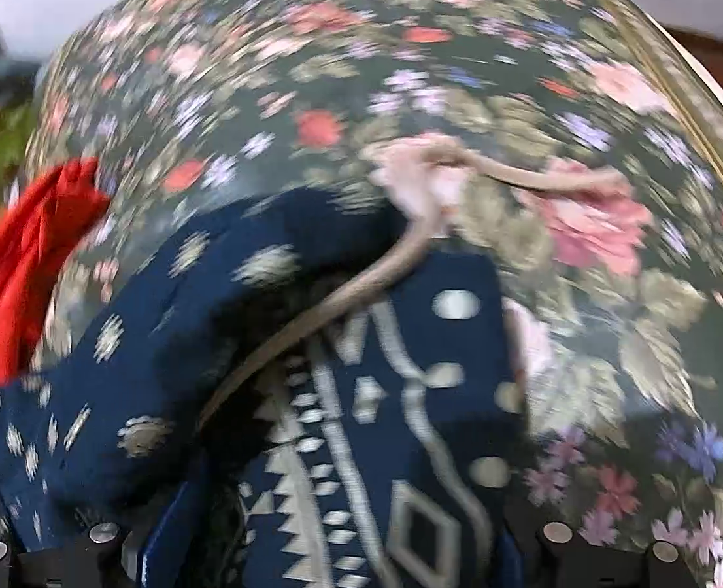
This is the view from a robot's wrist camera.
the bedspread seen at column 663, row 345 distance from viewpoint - 4.1 in
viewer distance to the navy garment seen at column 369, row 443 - 3.2 in
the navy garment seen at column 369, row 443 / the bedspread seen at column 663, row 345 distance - 4.0 in
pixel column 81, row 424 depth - 3.0 in
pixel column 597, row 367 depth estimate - 4.4 in
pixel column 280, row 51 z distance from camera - 7.5 in
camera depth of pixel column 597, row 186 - 5.7 in
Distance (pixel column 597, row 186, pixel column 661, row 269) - 1.8 in
